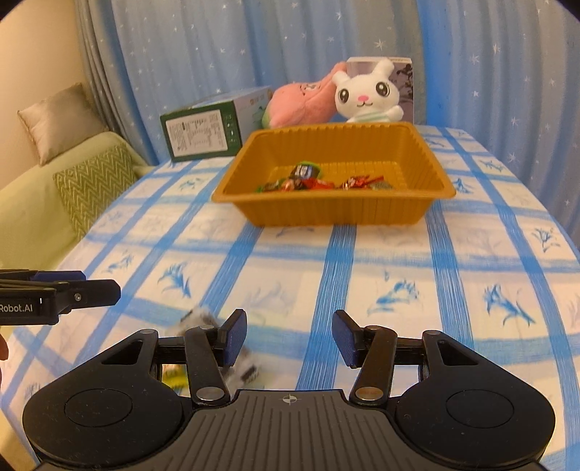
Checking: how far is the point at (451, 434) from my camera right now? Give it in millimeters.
about 38 millimeters

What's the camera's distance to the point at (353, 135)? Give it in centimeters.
about 40.4 centimeters

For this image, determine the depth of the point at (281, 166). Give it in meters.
about 0.454 meters

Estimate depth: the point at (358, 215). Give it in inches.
about 12.0 inches

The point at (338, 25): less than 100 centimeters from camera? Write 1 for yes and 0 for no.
1

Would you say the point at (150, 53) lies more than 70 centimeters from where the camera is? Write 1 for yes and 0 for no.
1

